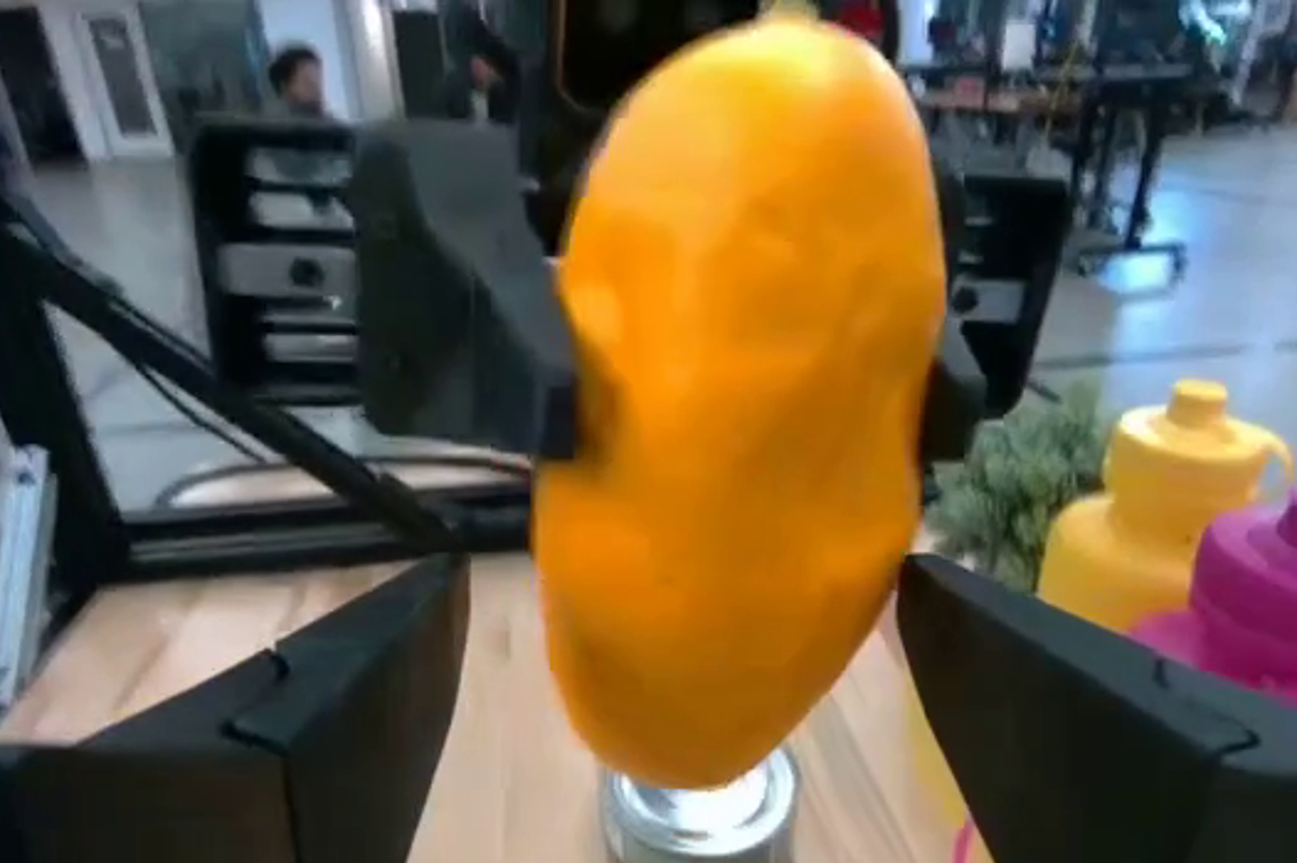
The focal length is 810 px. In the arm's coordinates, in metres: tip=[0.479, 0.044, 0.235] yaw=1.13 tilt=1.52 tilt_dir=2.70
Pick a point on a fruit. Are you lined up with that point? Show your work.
Fruit: at (733, 422)
Spot straight below the gripper: (686, 584)
Error right in the picture ≈ 0.005 m
Error up in the picture ≈ -0.011 m (measured parallel to the ground, though from here the point appears above the landing spot)
Picture right, in the arm's axes = (cos(yaw), sin(yaw)) = (cos(1.13), sin(1.13)) = (0.427, 0.904)
Picture up, in the arm's axes = (-sin(yaw), cos(yaw)) = (-0.904, 0.427)
Move = error right × picture right + error up × picture up = 0.005 × (0.427, 0.904) + (-0.011) × (-0.904, 0.427) = (0.012, 0.000) m
New position = tip + move = (0.479, 0.044) + (0.012, 0.000) = (0.491, 0.044) m
Length of the move = √(0.012² + 0.000²) = 0.012 m
Lined up (within 0.02 m)? 0.012 < 0.02, so yes
